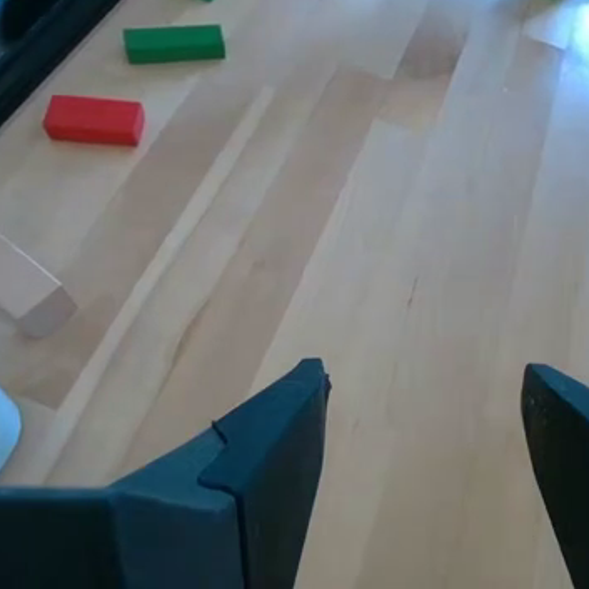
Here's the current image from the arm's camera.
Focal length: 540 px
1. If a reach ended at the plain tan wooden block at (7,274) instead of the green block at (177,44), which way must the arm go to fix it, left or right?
right
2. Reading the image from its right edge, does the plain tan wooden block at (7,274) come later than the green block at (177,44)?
yes
